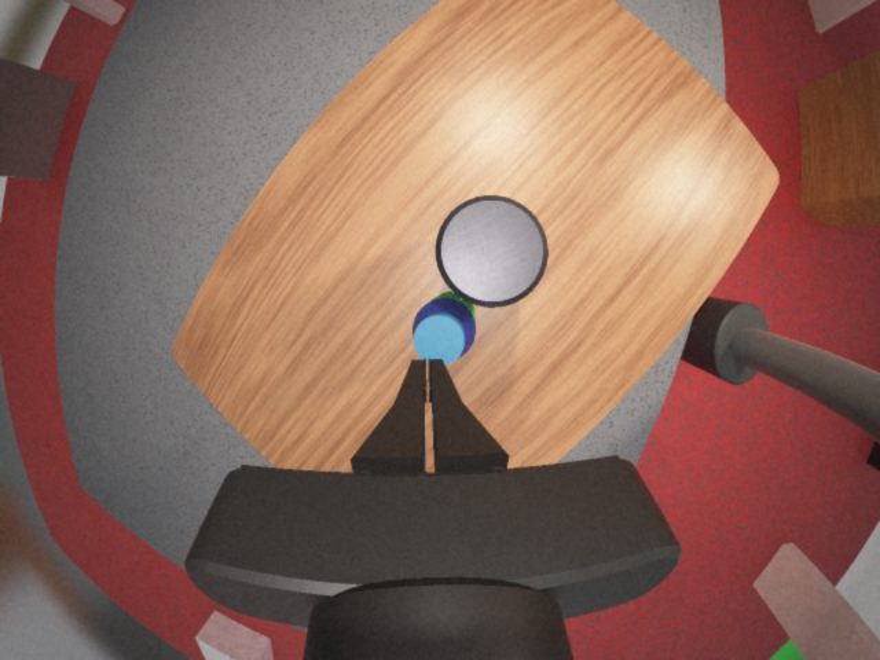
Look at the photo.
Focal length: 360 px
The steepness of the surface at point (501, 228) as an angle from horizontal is 0 deg.
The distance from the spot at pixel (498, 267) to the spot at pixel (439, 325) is 0.047 metres.
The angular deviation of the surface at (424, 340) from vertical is 90 deg.
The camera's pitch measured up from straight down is 11 deg.
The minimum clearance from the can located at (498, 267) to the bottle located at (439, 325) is 0.006 metres.
